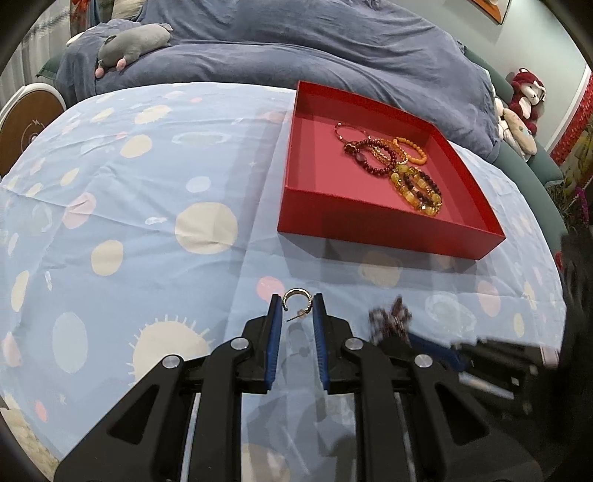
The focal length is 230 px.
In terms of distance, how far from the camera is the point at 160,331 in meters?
0.121

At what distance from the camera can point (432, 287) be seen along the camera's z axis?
0.588 ft

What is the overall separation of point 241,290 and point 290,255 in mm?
45

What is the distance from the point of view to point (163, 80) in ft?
1.929

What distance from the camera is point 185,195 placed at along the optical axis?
184 mm

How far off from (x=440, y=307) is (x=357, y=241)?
10.0 centimetres

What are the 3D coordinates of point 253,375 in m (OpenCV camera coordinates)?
(-0.015, 0.046, 0.068)

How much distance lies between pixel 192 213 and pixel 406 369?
18.1cm

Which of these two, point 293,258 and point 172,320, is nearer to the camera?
point 172,320

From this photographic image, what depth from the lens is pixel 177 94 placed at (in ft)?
0.992

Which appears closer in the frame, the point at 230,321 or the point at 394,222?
the point at 230,321

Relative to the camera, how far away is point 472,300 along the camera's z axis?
179 mm

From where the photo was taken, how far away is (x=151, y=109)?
0.263 metres

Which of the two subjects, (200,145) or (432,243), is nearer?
(432,243)

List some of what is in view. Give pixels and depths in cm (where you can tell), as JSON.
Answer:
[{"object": "grey plush toy", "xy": [130, 43]}, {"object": "red tray", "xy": [389, 230], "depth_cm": 17.0}, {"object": "dark blue duvet", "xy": [297, 48], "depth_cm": 74.8}, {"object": "small gold hoop earring", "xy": [297, 297]}]

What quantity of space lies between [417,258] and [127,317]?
0.244 metres

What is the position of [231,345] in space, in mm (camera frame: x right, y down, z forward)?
(-25, 40, 78)

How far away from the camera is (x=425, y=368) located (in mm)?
60
